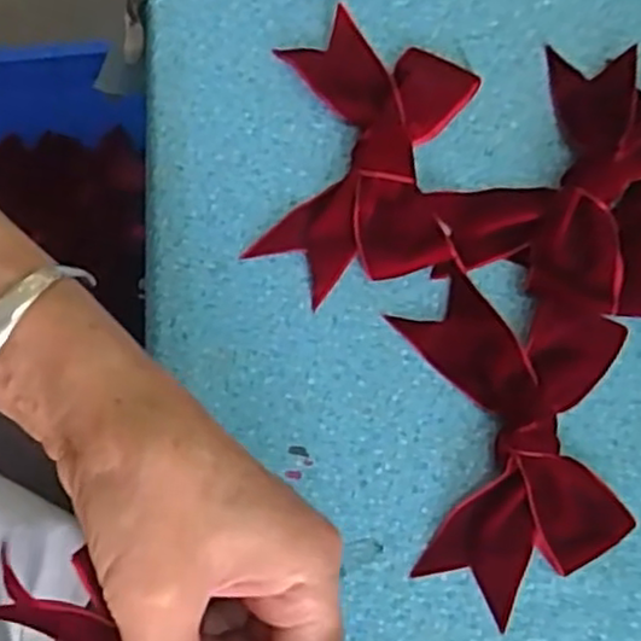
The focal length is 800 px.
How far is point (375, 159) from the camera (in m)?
0.37
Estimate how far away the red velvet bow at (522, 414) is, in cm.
34.4
